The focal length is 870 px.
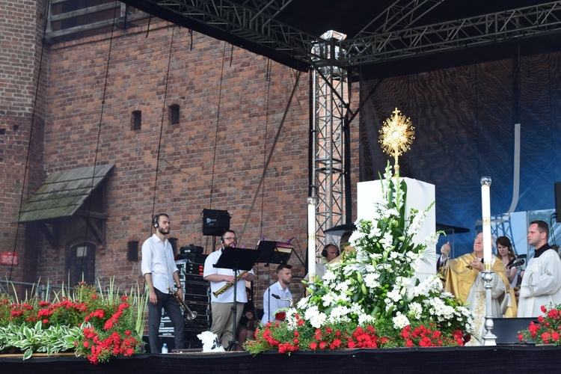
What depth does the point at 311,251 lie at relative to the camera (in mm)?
4695

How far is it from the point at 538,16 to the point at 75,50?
10054mm

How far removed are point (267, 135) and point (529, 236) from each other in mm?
8539

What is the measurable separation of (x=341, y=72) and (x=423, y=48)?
3.78 feet

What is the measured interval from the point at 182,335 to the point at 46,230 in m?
9.09

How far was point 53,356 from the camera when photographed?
474 cm

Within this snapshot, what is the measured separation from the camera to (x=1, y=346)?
500 cm

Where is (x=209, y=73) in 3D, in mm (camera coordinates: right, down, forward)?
(-1302, -2065, 15812)

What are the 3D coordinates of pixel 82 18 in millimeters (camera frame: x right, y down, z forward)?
(-3951, -3369, 17328)

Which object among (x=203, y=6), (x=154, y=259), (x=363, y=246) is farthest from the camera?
(x=203, y=6)

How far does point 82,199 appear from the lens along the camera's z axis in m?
16.3

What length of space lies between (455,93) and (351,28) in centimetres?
164

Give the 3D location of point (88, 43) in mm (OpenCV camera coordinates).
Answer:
(-3828, -2873, 17312)

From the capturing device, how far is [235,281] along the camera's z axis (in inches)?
327

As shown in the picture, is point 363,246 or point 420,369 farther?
point 363,246

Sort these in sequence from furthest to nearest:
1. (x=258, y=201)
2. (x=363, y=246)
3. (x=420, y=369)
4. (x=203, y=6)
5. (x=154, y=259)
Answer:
(x=258, y=201)
(x=203, y=6)
(x=154, y=259)
(x=363, y=246)
(x=420, y=369)

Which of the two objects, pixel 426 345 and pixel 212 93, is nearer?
pixel 426 345

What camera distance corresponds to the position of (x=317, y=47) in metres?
11.8

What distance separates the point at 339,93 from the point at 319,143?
1.49m

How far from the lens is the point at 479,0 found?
1048 centimetres

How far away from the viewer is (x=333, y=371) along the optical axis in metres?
4.02

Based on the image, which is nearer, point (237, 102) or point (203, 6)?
point (203, 6)

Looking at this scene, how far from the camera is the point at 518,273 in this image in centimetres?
996
